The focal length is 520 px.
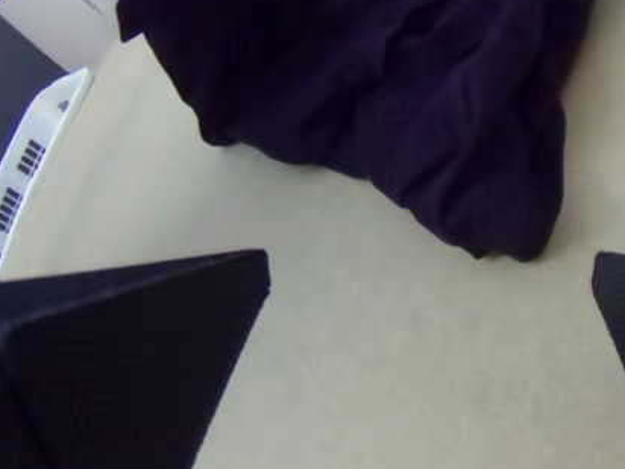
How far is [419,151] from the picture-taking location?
0.245 metres

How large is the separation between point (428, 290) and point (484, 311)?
0.035m

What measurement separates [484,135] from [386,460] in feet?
0.549

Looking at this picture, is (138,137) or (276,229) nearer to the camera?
(276,229)

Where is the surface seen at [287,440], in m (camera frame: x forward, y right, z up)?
(0.287, -0.019, -0.120)

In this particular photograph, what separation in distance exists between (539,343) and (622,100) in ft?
0.442

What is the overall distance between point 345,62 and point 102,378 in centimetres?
27.0

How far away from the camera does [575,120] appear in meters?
0.246

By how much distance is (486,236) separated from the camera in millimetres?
228

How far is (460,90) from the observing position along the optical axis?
0.230m

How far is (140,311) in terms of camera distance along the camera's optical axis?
7.3cm

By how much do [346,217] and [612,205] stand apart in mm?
161

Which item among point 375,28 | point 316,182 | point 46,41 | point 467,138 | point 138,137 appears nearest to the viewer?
point 467,138

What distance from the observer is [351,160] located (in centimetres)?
32.7

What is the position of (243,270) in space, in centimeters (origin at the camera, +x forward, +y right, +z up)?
(10.0, -1.3, -0.7)

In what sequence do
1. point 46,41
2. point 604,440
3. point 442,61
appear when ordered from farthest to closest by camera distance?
point 46,41 > point 442,61 > point 604,440

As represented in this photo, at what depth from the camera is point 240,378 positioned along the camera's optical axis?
33.0 cm

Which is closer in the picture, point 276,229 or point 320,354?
point 320,354

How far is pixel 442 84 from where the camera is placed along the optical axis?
0.822 feet

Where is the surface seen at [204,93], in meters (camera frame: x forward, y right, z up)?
(0.359, -0.080, 0.097)

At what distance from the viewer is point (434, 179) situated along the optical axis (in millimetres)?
238

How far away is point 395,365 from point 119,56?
2.474 feet

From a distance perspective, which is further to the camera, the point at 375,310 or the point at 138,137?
the point at 138,137
